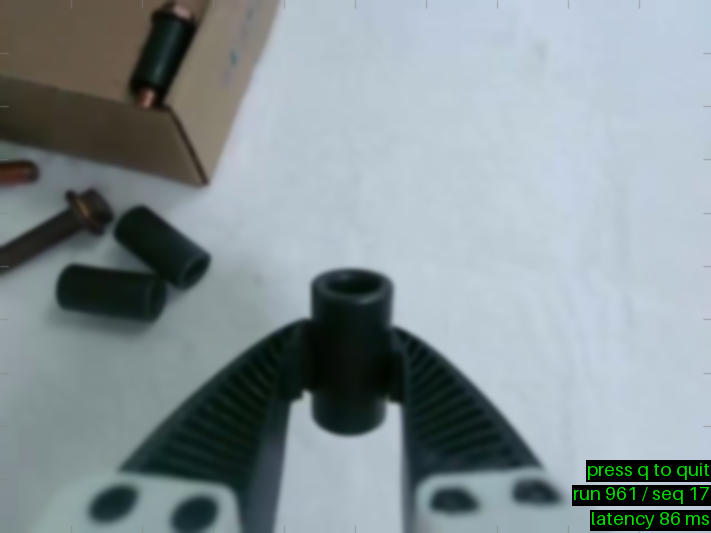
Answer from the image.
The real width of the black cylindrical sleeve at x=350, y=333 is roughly 19 mm.
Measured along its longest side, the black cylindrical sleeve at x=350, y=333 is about 42 mm.
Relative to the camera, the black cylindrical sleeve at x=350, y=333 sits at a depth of 118 mm.
